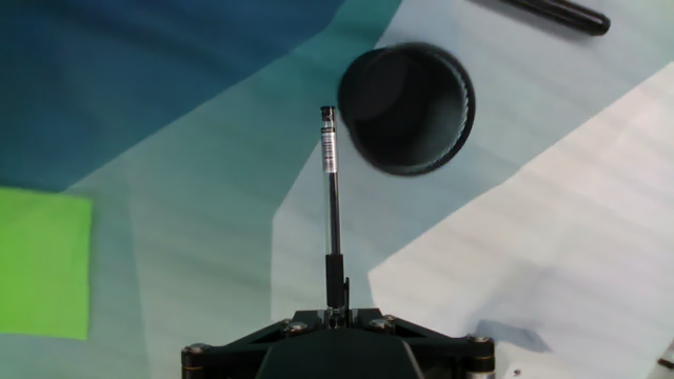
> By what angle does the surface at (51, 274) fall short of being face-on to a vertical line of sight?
roughly 0°
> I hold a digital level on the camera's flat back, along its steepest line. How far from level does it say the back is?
roughly 17°
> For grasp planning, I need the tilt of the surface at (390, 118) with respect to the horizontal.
roughly 1°
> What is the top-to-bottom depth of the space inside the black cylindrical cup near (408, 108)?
roughly 0.094 m
